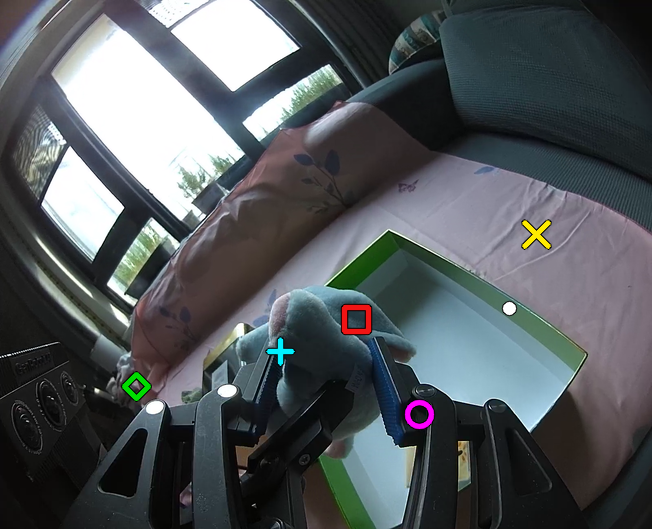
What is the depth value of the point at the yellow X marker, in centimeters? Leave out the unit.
24.2
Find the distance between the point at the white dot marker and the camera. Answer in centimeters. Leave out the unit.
16.4
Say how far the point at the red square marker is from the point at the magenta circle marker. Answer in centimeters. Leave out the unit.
6.1
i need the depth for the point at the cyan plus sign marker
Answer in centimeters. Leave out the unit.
10.0
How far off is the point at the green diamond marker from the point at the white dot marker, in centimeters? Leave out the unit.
100.4
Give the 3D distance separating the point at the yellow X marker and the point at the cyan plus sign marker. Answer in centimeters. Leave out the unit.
34.4
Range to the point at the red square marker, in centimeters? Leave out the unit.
12.4
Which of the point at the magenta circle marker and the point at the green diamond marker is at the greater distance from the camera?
point at the green diamond marker
